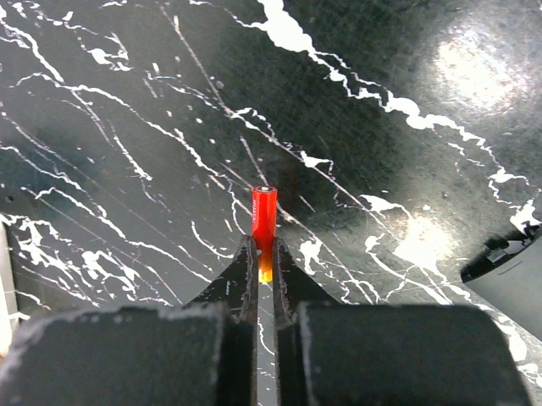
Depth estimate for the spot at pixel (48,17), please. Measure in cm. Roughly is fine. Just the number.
14
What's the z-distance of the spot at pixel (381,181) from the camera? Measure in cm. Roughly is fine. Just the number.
14
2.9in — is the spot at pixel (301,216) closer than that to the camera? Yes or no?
No
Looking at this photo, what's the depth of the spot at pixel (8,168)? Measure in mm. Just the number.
201
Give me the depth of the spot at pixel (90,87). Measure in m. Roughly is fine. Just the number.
0.16
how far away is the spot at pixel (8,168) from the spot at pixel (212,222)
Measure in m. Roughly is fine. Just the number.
0.14
